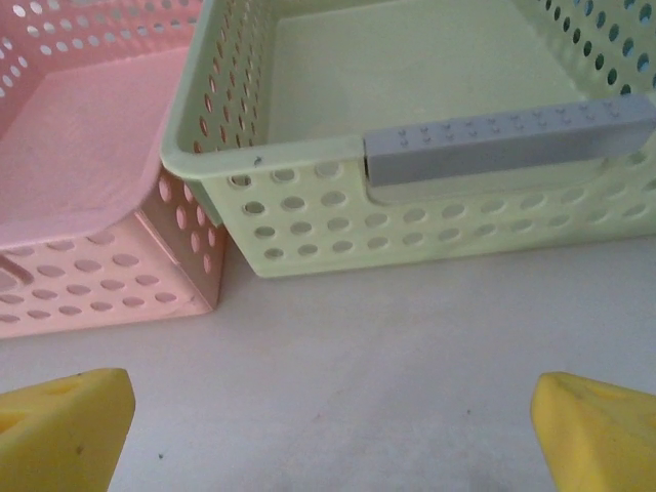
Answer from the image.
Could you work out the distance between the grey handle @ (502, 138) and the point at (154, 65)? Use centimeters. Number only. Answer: 32.0
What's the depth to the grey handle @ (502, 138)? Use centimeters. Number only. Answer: 11.2
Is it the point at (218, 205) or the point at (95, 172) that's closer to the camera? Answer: point at (218, 205)
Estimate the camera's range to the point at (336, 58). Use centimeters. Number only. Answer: 29.4
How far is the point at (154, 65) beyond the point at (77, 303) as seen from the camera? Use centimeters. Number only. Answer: 16.7
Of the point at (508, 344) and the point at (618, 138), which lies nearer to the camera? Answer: point at (618, 138)
